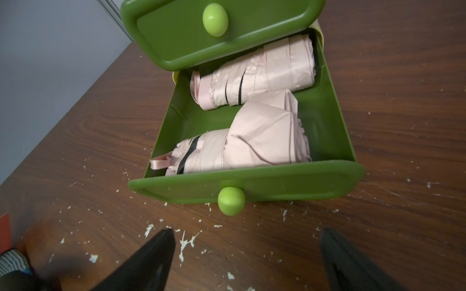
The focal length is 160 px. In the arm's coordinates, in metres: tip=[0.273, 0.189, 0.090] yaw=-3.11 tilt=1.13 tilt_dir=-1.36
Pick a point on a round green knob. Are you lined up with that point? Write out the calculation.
Round green knob: pixel (214, 15)
Spot straight below the gripper: (265, 252)
Gap right in the image ≈ -0.001 m
Gap up in the image ≈ 0.160 m
Image right, in the arm's axes = (cos(yaw), sin(yaw)) = (cos(-3.11), sin(-3.11)) = (-1.000, -0.032)
Image up, in the arm's axes = (-sin(yaw), cos(yaw)) = (0.032, -1.000)
Move = gap right × image right + gap up × image up = -0.001 × (-1.000, -0.032) + 0.160 × (0.032, -1.000) = (0.006, -0.160) m
New position = tip + move = (0.273, 0.189) + (0.006, -0.160) = (0.279, 0.029) m
Distance to move = √(0.006² + (-0.160)²) = 0.160 m
Lined up (within 0.02 m)? 0.160 ≥ 0.02, so no
